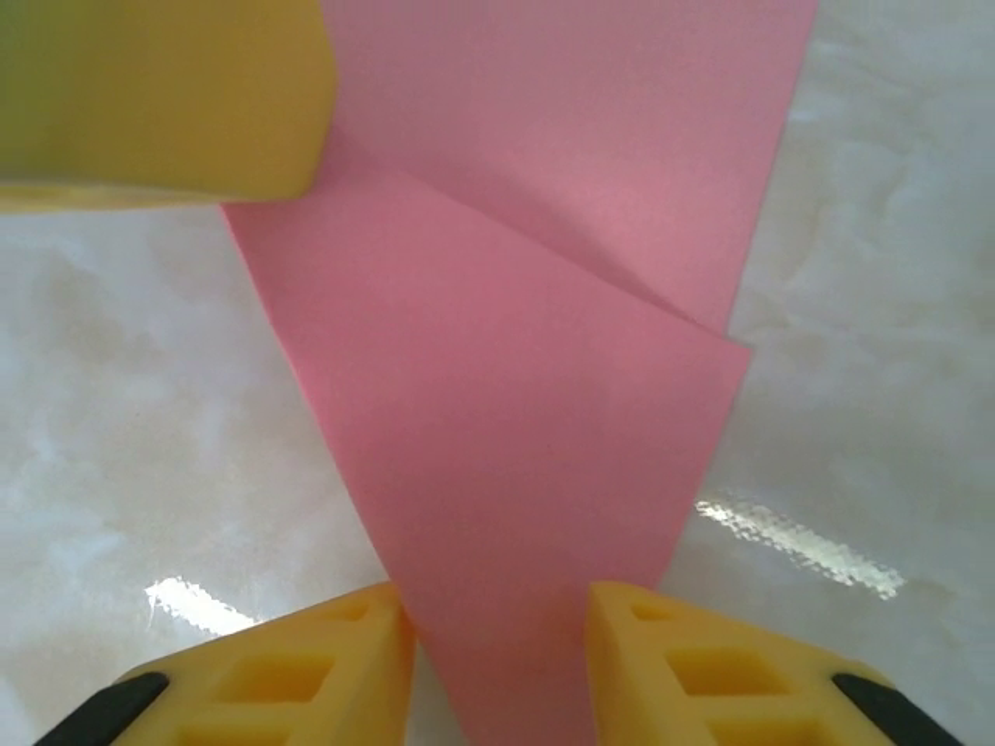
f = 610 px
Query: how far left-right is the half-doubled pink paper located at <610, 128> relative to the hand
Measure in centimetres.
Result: Probably 2 cm to the right.
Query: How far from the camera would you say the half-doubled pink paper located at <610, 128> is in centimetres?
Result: Close to 10 cm.
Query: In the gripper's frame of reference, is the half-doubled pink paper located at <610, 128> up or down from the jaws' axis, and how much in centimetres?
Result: A correction of 7 cm up.
